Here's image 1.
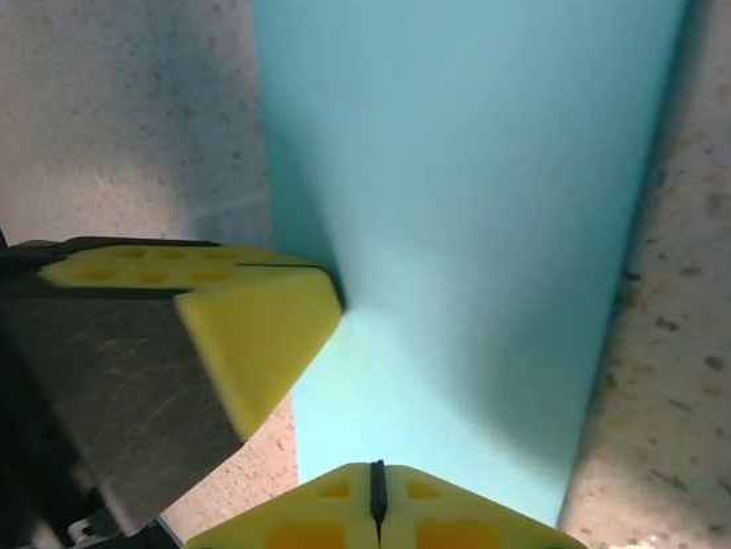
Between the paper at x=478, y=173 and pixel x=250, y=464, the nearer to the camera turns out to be the paper at x=478, y=173.
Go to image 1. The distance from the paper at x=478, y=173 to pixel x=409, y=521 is 5.6 centimetres.
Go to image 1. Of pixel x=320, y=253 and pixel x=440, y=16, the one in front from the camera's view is pixel x=440, y=16.
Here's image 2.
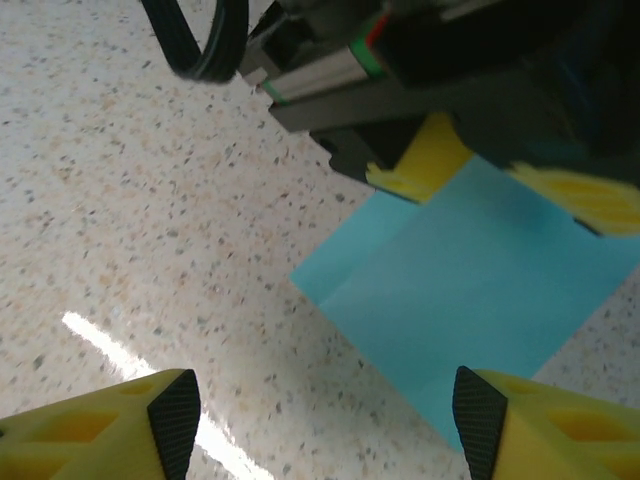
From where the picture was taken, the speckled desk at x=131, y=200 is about 16.4 centimetres away.
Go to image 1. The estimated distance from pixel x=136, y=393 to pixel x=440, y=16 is 9.0 centimetres.
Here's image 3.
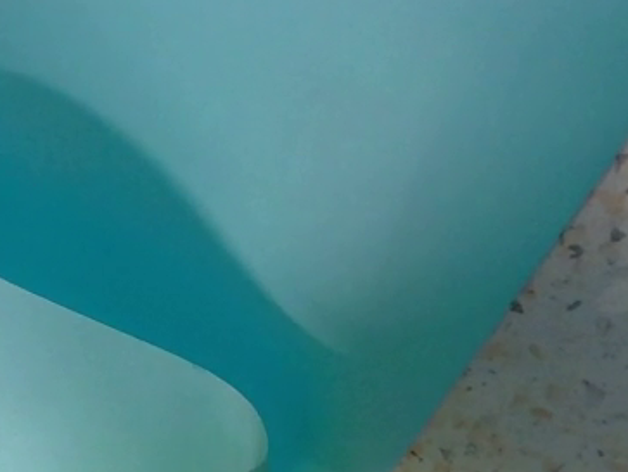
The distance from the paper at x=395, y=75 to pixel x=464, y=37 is 1.0 centimetres.
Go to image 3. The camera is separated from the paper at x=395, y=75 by 9.3 centimetres.
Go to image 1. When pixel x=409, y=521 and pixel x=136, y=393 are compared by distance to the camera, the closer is pixel x=409, y=521.
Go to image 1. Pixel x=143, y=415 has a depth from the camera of 10.5 centimetres.
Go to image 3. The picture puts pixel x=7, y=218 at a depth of 11.1 centimetres.
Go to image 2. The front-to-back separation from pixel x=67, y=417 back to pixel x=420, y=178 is 3.5 centimetres.
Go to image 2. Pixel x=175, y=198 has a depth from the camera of 16.4 centimetres.
